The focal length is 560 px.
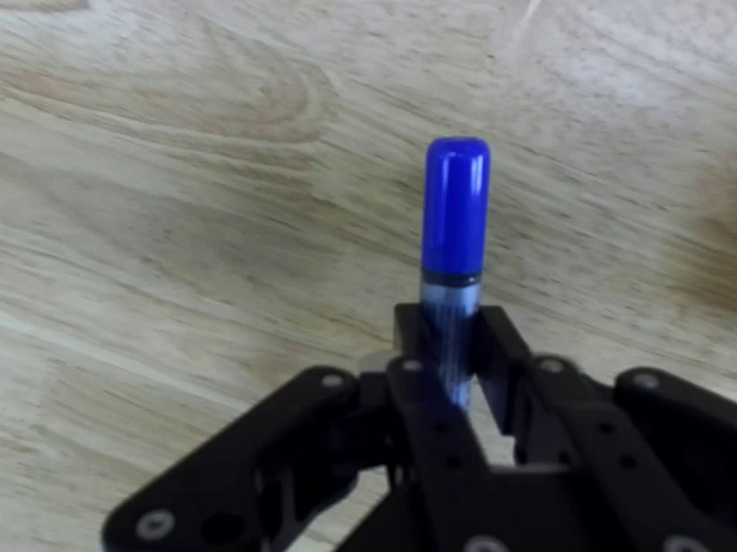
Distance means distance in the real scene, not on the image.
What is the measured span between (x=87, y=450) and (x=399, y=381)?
197 millimetres

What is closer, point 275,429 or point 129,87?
point 275,429

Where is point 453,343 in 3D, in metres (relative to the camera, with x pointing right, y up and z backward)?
(0.025, -0.020, -0.165)

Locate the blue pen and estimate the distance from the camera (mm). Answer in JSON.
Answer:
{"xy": [456, 207], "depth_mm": 157}

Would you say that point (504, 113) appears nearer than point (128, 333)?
Yes

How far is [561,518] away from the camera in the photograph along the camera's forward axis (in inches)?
3.40

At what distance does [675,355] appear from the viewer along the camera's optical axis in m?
0.244

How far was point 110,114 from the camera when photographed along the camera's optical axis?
0.208m

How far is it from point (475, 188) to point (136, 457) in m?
0.199

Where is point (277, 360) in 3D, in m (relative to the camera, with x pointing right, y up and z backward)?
(-0.039, -0.037, -0.241)

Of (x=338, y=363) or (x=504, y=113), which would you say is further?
(x=338, y=363)

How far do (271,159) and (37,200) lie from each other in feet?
0.309

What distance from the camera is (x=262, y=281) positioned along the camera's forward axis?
23.0cm

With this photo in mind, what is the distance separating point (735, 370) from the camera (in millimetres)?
246

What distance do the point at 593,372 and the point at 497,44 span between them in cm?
14.1

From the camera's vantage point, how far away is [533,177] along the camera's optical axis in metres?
0.219

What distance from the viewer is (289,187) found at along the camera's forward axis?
218mm

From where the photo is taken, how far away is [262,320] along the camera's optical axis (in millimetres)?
235
